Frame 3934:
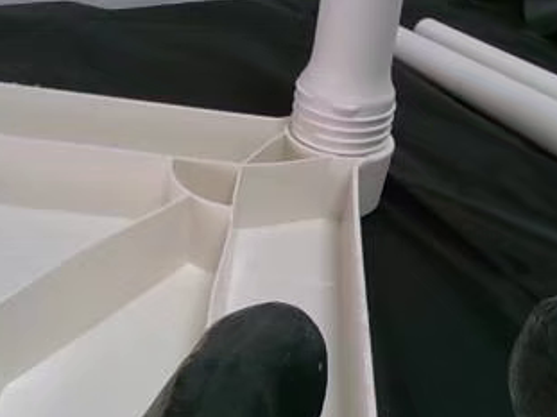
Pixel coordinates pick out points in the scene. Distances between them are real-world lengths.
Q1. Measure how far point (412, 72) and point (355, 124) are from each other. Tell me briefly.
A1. Straight-line distance, point (412, 72) to point (355, 124): 27.1 cm.

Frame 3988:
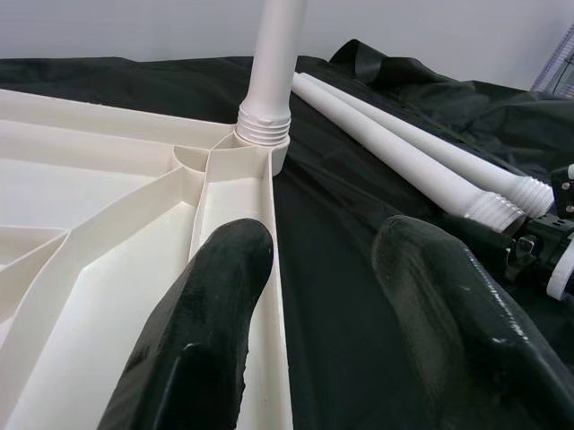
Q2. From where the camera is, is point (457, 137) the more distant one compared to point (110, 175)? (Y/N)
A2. Y.

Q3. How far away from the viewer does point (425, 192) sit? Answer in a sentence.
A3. The range from the camera to point (425, 192) is 38.7 cm.

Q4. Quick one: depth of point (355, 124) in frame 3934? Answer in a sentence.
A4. Looking through the camera, point (355, 124) in frame 3934 is about 32.4 cm away.

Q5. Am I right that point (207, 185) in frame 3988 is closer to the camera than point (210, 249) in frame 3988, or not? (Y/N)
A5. N.

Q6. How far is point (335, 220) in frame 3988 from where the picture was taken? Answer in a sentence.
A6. Looking through the camera, point (335, 220) in frame 3988 is about 32.6 cm away.

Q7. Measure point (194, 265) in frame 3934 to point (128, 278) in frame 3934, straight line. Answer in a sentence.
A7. The Euclidean distance from point (194, 265) in frame 3934 to point (128, 278) in frame 3934 measures 3.5 cm.

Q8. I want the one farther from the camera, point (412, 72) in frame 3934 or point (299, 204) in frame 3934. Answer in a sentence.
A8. Of the two, point (412, 72) in frame 3934 and point (299, 204) in frame 3934, the farther is point (412, 72) in frame 3934.

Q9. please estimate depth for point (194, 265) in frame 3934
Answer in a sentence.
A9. The camera is separated from point (194, 265) in frame 3934 by 30.1 cm.

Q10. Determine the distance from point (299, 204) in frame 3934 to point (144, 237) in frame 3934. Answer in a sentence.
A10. The distance of point (299, 204) in frame 3934 from point (144, 237) in frame 3934 is about 7.6 cm.

